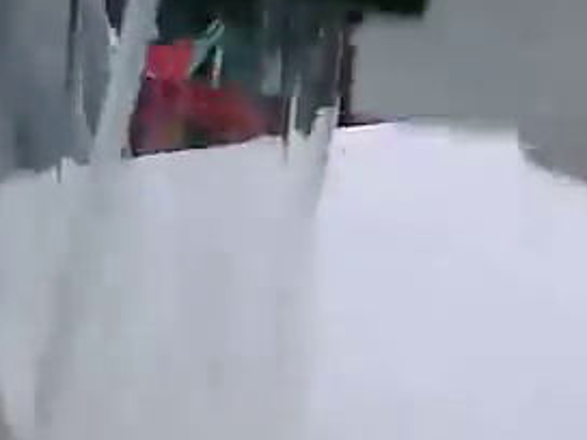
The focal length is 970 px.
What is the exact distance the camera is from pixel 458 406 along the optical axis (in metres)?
0.41

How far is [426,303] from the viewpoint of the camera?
487 millimetres

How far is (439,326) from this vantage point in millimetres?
466

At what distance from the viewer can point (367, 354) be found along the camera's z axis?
44.3cm

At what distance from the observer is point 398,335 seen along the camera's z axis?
18.05 inches

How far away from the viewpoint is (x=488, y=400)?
41.3 centimetres
